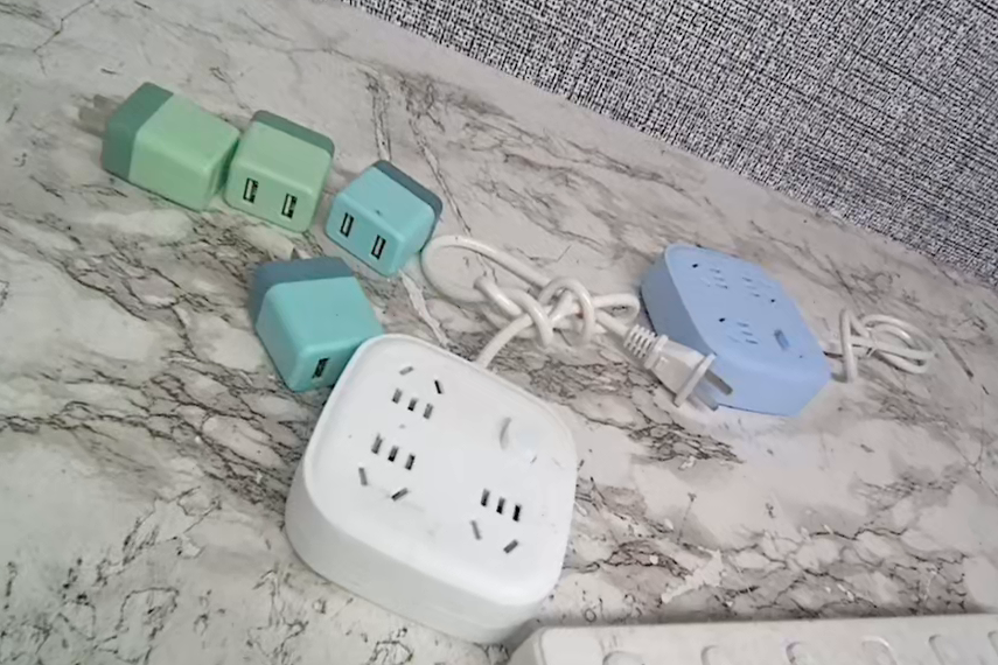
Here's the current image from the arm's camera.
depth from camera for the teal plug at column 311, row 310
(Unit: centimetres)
30.1 cm
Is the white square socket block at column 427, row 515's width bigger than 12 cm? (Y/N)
N
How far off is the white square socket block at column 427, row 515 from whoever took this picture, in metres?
0.255 m
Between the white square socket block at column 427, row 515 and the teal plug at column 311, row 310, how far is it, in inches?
3.7 in
